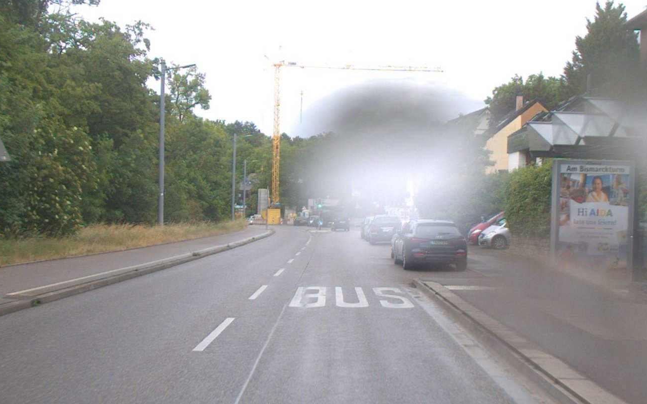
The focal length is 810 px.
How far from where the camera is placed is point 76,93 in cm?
3572

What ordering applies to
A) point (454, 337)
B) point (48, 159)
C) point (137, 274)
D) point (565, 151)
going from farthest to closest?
point (48, 159) → point (137, 274) → point (565, 151) → point (454, 337)

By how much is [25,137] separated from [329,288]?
41.8ft

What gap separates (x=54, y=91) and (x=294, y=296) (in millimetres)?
23308

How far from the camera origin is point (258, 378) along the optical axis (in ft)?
25.2

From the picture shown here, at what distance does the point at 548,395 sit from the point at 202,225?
48.0m

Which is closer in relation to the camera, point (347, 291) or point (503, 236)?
point (347, 291)

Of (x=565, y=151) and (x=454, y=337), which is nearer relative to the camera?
(x=454, y=337)

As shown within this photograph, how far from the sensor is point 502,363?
849 centimetres

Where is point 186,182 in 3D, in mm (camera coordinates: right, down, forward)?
(-10166, -1394, 59664)

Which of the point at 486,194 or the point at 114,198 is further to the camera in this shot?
the point at 486,194

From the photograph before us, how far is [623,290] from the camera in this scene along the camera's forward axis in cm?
1305

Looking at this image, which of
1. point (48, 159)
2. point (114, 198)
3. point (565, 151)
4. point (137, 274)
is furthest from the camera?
point (114, 198)

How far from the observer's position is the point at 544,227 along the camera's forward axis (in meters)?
26.6

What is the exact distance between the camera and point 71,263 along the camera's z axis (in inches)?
876

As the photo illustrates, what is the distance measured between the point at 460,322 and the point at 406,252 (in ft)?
41.3

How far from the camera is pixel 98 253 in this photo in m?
27.7

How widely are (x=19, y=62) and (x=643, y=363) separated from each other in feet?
95.9

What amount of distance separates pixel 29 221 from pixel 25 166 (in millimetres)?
1756

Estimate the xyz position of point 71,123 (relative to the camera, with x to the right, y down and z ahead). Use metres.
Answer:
(-11.37, -3.37, 36.09)

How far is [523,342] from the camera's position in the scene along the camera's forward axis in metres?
8.78

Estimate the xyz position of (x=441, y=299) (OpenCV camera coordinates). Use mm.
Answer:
(2080, 1642, 14228)

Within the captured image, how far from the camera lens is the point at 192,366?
8042 millimetres
